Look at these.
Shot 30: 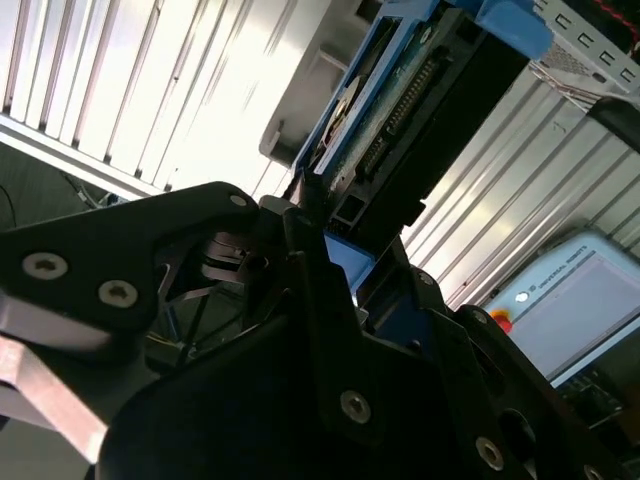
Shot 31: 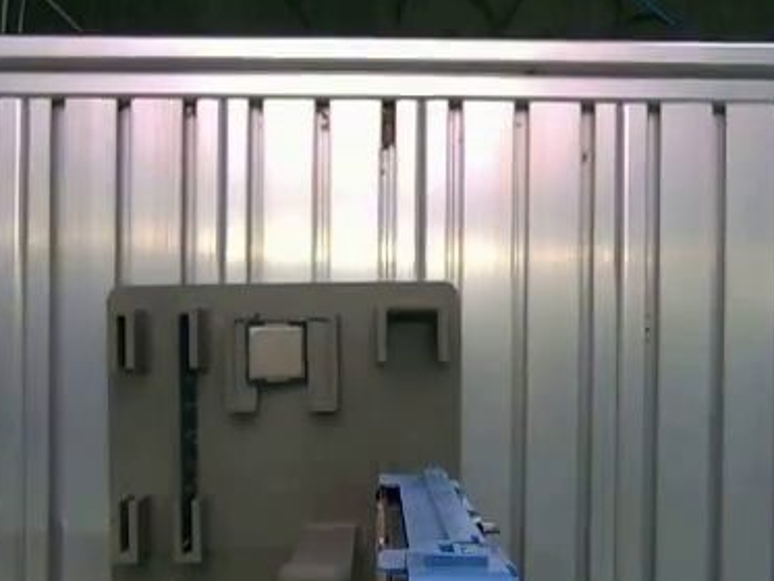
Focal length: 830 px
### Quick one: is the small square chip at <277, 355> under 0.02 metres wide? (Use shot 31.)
no

